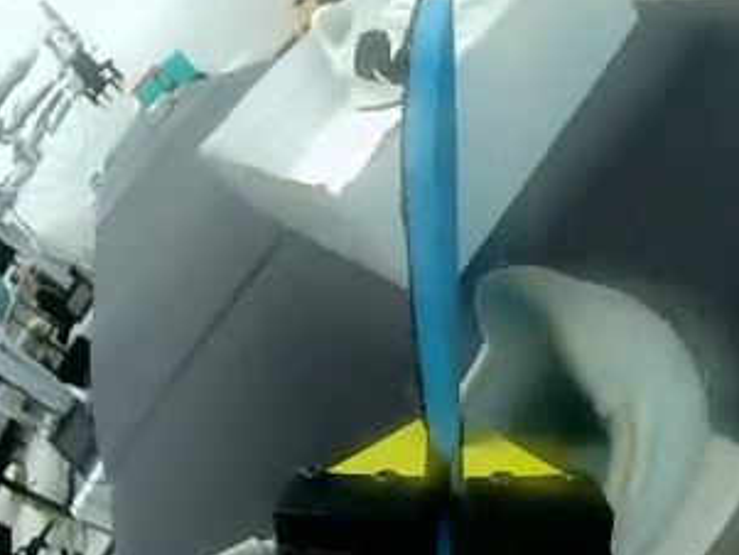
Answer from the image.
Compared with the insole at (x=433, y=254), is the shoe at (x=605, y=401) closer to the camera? nope
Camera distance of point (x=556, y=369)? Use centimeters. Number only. 12.8
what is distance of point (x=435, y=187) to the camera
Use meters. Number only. 0.088
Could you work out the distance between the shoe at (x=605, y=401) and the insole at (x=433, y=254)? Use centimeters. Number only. 6.2
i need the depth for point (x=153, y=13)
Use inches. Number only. 150.0
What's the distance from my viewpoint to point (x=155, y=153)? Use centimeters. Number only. 153.4
